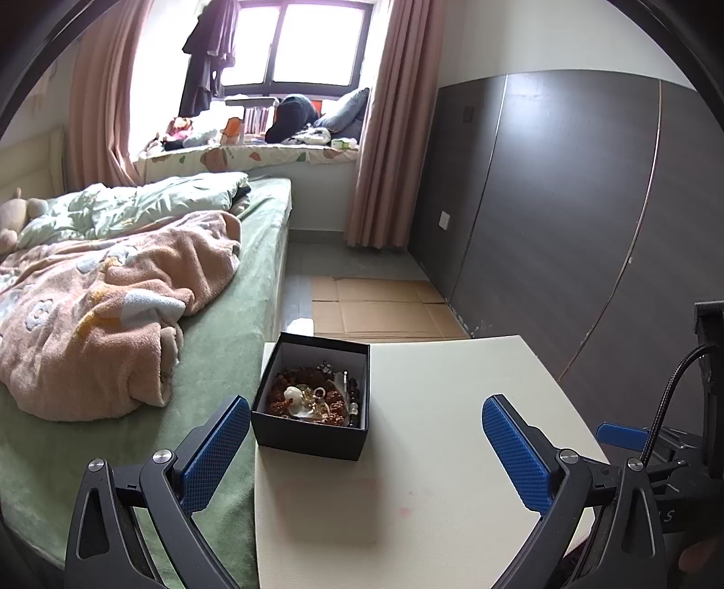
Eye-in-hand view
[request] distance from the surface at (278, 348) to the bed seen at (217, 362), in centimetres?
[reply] 9.8 centimetres.
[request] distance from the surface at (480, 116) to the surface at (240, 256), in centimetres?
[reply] 120.3 centimetres.
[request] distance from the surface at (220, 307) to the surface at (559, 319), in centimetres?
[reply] 86.8 centimetres.
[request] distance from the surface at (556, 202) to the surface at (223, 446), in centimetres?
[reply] 96.0 centimetres.
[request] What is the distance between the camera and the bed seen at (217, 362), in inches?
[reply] 12.5 inches.
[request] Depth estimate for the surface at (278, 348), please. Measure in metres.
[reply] 0.296 metres.
